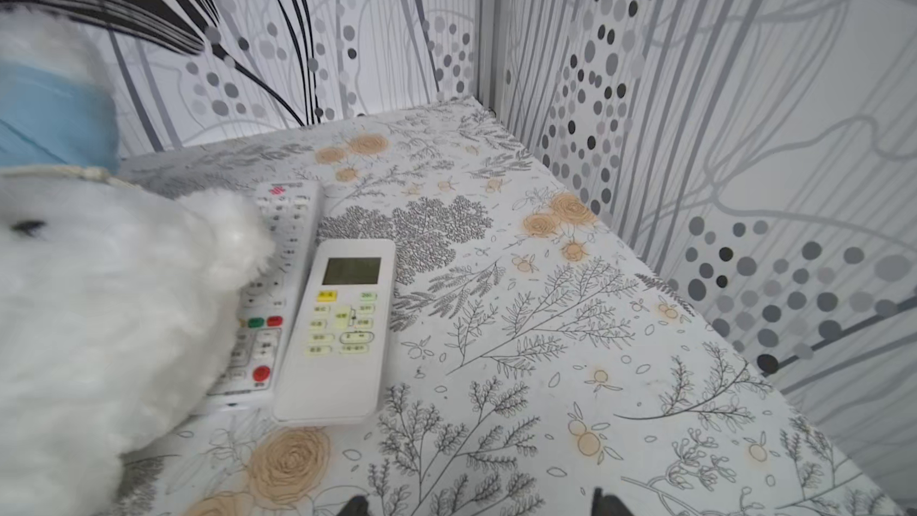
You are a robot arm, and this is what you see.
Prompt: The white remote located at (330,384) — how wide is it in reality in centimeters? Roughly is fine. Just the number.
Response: 5

